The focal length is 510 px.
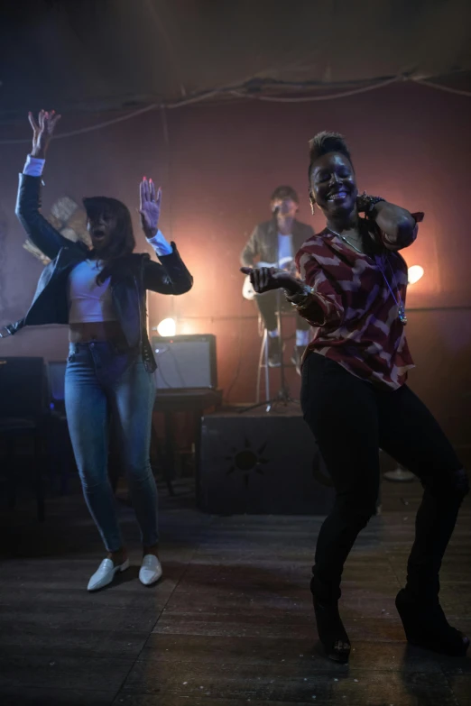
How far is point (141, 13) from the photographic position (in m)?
3.74

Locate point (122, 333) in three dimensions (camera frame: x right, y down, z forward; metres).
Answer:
(-0.46, -0.08, 2.06)

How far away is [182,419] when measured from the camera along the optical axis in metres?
4.75

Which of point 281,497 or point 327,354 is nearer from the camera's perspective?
point 327,354

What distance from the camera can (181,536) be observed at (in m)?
2.77

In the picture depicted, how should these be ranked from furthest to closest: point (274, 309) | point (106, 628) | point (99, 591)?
point (274, 309), point (99, 591), point (106, 628)

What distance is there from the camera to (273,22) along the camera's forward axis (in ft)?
12.8

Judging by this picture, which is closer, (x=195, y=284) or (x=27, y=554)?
(x=27, y=554)

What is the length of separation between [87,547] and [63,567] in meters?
0.29

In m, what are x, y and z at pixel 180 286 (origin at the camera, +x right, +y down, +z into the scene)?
(-0.23, -0.29, 2.18)

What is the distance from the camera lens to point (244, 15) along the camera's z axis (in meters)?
3.81

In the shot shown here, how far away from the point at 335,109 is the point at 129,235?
3447 millimetres

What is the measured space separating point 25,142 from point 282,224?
2.77m

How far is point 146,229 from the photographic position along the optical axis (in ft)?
6.77

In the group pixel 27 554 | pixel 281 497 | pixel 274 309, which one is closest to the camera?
pixel 27 554

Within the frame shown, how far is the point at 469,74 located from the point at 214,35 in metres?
2.34

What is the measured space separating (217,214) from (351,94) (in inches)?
66.0

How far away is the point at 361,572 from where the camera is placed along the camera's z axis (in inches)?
86.0

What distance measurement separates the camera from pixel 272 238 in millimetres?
4520

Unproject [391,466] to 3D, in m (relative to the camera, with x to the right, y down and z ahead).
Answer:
(1.32, 0.96, 4.32)

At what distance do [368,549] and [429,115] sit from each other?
3959mm

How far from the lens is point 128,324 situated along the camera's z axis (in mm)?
2053

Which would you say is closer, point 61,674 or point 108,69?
point 61,674
